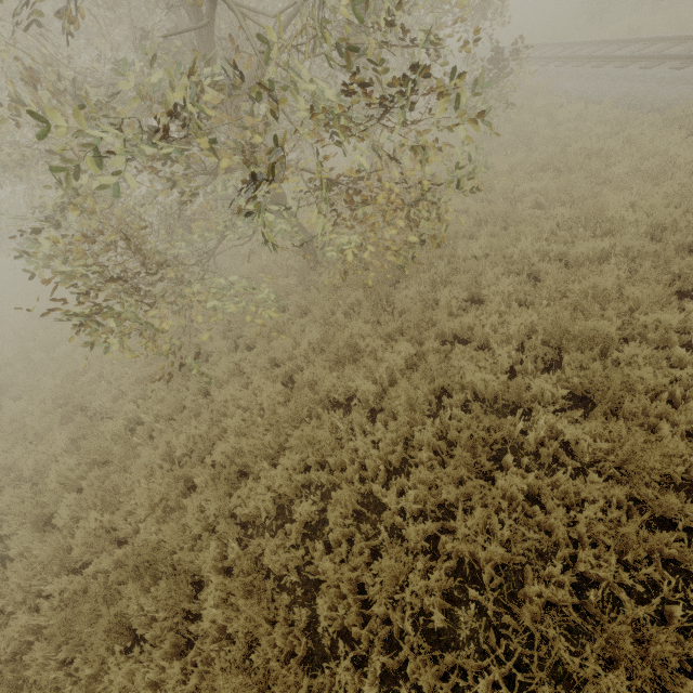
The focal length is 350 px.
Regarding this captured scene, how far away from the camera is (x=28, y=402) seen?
8359mm

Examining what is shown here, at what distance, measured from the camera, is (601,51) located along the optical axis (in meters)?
13.8

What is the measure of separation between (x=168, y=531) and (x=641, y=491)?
6006 mm

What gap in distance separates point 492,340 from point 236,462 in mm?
4670

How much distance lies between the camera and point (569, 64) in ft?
45.6

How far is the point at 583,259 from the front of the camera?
6.11m

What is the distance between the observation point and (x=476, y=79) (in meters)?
3.36

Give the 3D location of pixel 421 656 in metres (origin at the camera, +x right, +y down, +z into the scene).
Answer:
(0.69, 2.85, 3.19)

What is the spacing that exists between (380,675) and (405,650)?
0.47 metres

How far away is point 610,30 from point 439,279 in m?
19.0

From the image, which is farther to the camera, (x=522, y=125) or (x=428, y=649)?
(x=522, y=125)

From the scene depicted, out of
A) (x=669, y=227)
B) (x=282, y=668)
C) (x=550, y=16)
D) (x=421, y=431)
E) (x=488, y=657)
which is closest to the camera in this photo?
(x=488, y=657)

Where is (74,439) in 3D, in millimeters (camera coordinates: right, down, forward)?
(-5980, 2033, 7609)

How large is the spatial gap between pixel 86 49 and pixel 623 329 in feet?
48.8

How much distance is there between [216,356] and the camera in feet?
25.5

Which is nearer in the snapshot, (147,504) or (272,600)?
(272,600)

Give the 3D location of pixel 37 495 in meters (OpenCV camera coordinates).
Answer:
(-5.91, 2.85, 6.62)

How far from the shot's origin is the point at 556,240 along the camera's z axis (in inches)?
295

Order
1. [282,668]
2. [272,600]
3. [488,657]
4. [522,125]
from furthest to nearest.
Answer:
[522,125] → [272,600] → [282,668] → [488,657]

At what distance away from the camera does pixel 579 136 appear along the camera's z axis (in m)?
9.35

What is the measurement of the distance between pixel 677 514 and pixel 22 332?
1784 cm

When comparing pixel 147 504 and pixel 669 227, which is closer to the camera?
pixel 147 504

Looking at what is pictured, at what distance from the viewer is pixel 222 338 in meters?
8.55
